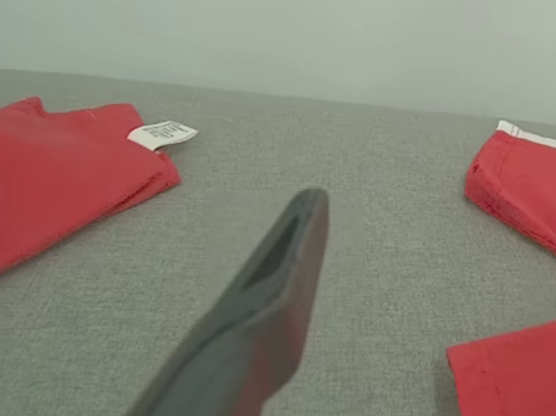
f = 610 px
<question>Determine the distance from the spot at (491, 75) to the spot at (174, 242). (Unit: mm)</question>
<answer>424 millimeters</answer>
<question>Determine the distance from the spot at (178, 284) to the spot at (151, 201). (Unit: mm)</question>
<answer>65 millimeters</answer>
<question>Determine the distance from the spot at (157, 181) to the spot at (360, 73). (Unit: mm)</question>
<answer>331 millimeters</answer>
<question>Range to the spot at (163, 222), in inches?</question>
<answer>Somewhere near 13.0 inches.</answer>
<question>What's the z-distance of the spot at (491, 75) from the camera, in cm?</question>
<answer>Roughly 60.5 centimeters from the viewpoint.</answer>
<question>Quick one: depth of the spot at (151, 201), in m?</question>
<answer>Around 0.343 meters.</answer>
